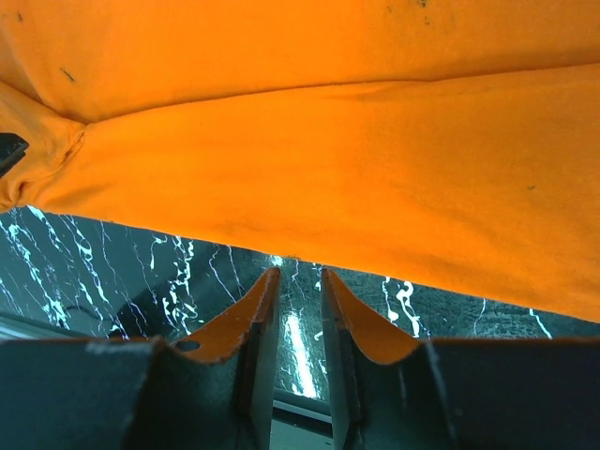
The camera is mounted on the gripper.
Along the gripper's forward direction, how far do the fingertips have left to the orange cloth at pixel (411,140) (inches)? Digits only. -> 3.0
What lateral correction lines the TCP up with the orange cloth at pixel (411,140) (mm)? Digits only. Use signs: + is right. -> 57
